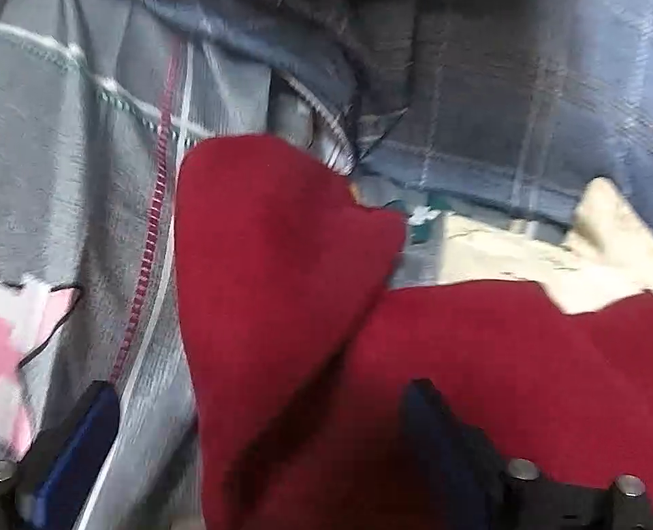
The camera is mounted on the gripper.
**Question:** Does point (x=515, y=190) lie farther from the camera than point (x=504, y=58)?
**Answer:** yes

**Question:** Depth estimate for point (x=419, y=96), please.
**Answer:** approximately 30.2 centimeters

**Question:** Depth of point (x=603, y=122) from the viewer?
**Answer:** approximately 25.0 centimeters

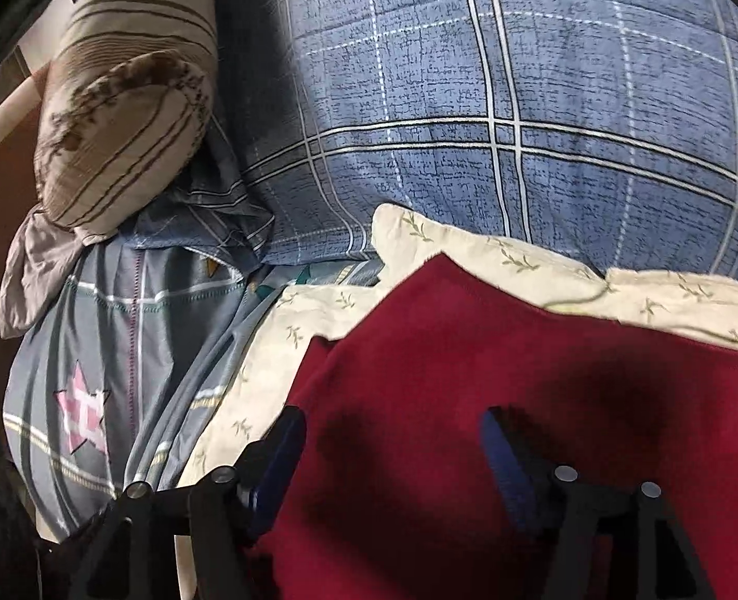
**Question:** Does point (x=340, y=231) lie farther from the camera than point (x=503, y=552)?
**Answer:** yes

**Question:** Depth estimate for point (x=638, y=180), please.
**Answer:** approximately 11.7 centimeters

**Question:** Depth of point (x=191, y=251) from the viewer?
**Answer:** approximately 30.5 centimeters

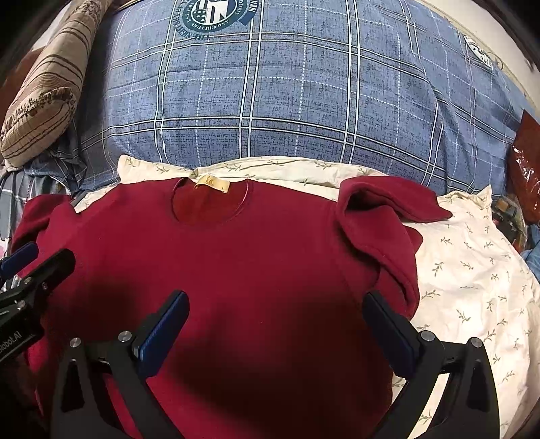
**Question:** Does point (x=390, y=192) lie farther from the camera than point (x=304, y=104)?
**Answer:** no

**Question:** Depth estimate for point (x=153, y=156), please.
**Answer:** approximately 30.7 centimeters

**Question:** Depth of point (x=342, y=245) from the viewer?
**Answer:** approximately 19.5 centimeters

